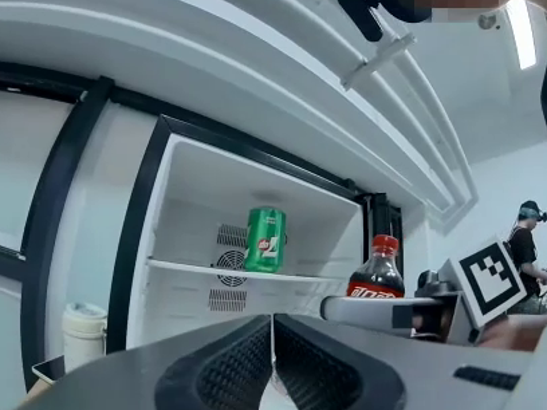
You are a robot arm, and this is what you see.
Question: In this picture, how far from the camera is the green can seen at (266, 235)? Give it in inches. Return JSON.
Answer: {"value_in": 12.7}

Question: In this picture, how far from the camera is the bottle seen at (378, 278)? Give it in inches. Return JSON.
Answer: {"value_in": 7.1}

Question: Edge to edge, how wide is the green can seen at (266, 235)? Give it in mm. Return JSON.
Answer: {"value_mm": 59}

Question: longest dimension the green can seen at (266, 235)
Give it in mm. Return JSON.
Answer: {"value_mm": 105}

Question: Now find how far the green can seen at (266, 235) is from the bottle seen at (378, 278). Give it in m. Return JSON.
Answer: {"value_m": 0.183}

